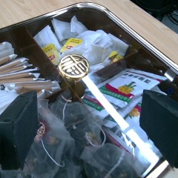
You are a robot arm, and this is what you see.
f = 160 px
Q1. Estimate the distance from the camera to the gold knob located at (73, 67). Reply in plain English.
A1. Its depth is about 8.1 inches.

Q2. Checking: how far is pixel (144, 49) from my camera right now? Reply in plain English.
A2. About 9.3 inches from the camera.

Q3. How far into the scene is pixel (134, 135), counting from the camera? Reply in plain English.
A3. 7.2 inches.

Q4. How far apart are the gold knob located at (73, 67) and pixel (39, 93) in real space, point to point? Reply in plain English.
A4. roughly 2.2 inches

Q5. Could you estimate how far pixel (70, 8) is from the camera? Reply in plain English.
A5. Somewhere near 10.5 inches.

